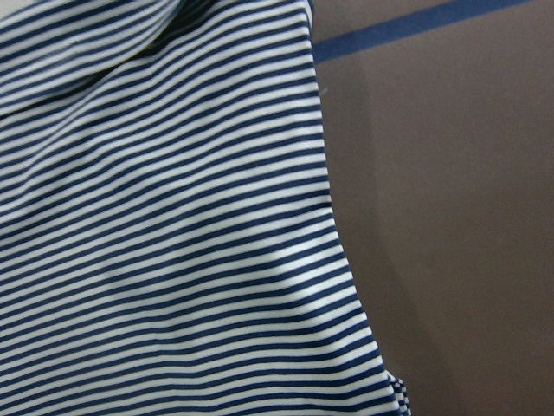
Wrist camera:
Input: What's the distance to the surface at (232, 321) from the camera position, in centimeters? A rough figure will do. Number only.
Output: 20
Input: How far off is the surface at (26, 14) from whoever took this picture, in centimeters? A rough figure will do. Number only.
Output: 20
Input: The surface at (195, 272) is how far from the camera, in centimeters? A rough figure will do. Number only.
Output: 20
Input: Which of the surface at (129, 254) or the surface at (526, 25) is the shorter distance from the camera?
Output: surface at (526, 25)
Input: At what distance from the camera does the surface at (517, 355) appear, in centimeters? A rough figure will do. Number only.
Output: 18
Input: Please compute the straight-line distance between the surface at (343, 95) and the surface at (232, 321). (Unit: centimeters) A rough figure will do. Number only.
Output: 12
Input: Checking: how far is the surface at (343, 95) from my camera right now, in centimeters? A rough figure will do. Number only.
Output: 19
